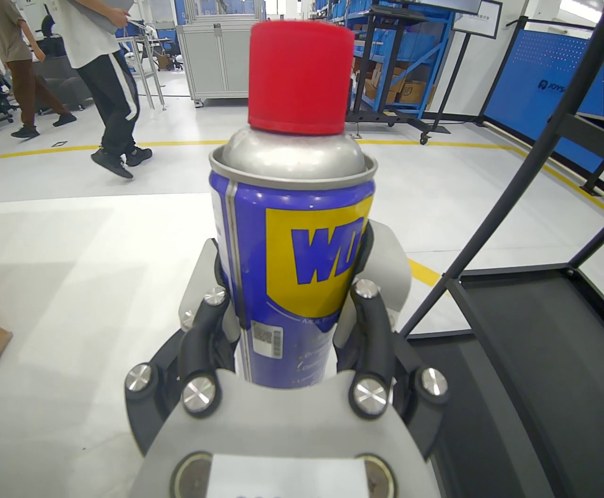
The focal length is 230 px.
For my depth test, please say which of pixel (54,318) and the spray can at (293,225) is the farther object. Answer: pixel (54,318)
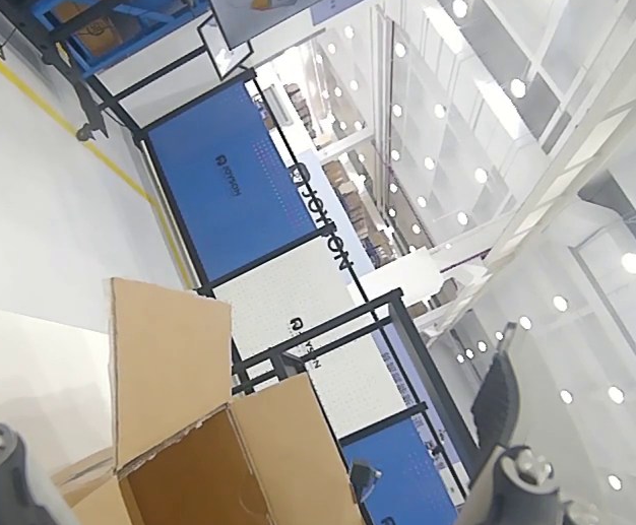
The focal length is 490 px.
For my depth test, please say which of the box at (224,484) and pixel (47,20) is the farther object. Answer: pixel (47,20)
